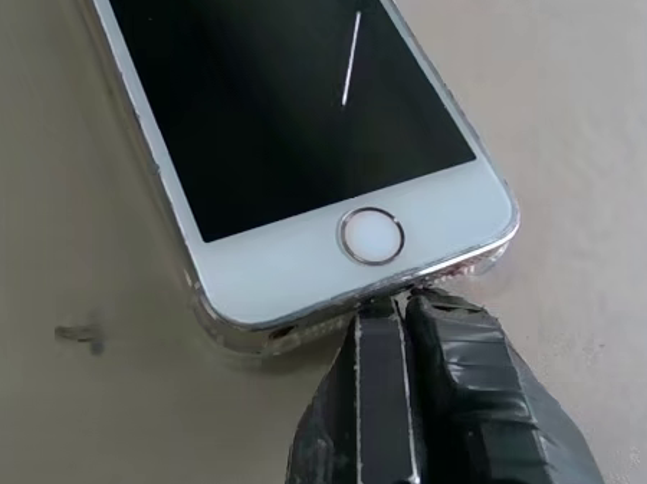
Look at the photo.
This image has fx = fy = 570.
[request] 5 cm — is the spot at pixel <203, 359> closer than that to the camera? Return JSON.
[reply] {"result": false}
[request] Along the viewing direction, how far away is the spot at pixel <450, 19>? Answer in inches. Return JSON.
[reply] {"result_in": 5.8}
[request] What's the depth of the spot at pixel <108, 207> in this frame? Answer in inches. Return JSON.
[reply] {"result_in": 4.2}
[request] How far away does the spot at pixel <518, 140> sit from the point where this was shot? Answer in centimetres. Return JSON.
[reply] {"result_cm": 13.5}
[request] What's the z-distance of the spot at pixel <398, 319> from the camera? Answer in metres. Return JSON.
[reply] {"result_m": 0.084}
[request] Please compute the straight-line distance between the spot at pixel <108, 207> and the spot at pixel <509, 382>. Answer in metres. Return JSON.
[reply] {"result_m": 0.077}
